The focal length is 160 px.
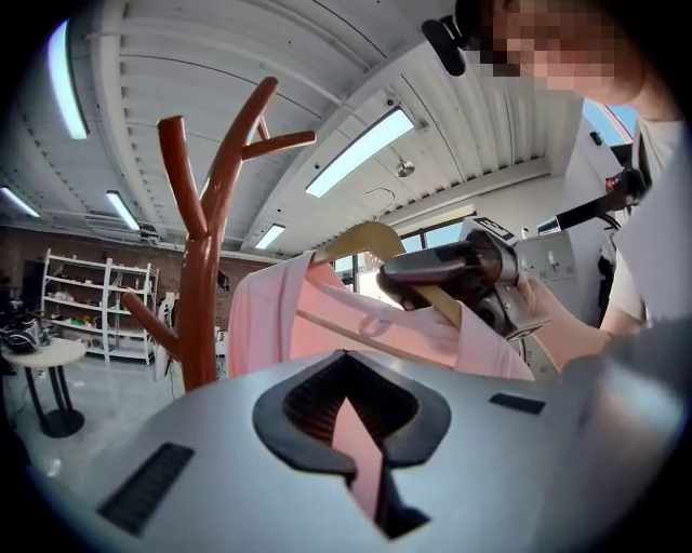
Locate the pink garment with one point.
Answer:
[284,314]

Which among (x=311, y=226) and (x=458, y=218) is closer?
(x=458, y=218)

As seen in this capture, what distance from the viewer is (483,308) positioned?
5.35 inches

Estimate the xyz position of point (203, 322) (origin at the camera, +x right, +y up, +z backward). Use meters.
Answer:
(-0.117, -0.039, -0.109)

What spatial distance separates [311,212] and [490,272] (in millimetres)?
2936

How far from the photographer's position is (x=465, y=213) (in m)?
2.239

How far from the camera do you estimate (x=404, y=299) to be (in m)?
0.176

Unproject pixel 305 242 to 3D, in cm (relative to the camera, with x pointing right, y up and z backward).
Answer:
(-102.2, 84.0, -413.1)

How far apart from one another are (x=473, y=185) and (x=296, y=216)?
2.911 meters

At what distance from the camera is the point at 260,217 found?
242.6cm

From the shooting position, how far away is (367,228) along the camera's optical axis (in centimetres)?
21.0

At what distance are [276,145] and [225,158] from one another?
0.190 ft

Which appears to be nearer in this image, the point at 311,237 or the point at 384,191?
the point at 384,191

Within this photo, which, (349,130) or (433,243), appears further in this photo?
(433,243)

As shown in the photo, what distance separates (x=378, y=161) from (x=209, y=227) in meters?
2.076

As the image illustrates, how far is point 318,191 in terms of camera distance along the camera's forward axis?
65.28 inches

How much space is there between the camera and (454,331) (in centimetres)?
14.5

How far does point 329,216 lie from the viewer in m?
2.966
